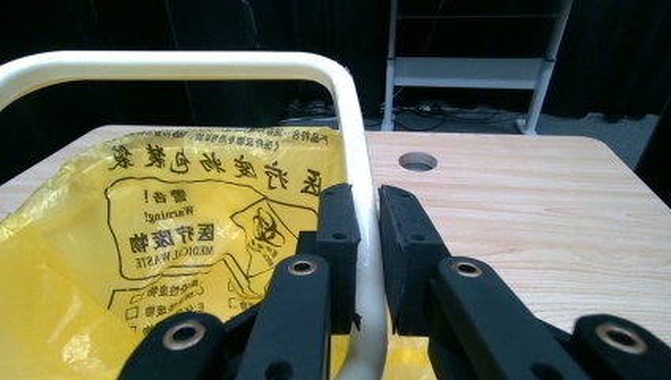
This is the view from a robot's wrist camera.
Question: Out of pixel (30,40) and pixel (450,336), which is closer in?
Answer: Pixel (450,336)

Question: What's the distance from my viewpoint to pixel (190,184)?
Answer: 20.3 cm

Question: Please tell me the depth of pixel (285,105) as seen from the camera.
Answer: 212.0 cm

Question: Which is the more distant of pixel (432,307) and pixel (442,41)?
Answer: Pixel (442,41)

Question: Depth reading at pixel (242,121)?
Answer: 159.2 cm

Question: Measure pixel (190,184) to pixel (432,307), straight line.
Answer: 17.2 cm

